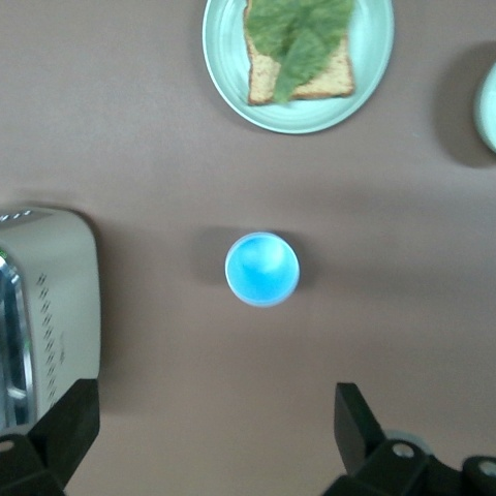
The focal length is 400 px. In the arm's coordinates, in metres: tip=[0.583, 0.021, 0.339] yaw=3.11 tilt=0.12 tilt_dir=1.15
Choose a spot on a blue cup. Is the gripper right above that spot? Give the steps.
Blue cup: pixel (261, 262)
Where the gripper would land: (246, 250)
Error right in the picture ≈ 0.019 m
Error up in the picture ≈ -0.017 m
Picture right, in the arm's axes = (cos(yaw), sin(yaw)) = (cos(3.11), sin(3.11)) = (-1.000, 0.032)
Picture up, in the arm's axes = (-sin(yaw), cos(yaw)) = (-0.032, -1.000)
Move = error right · picture right + error up · picture up = 0.019 · (-1.000, 0.032) + (-0.017) · (-0.032, -1.000) = (-0.018, 0.018) m
Goal = tip + move = (0.583, 0.021) + (-0.018, 0.018) = (0.565, 0.039) m
Length of the move = √((-0.018)² + 0.018²) = 0.025 m
Lined up (within 0.02 m)? 0.025 ≥ 0.02, so no
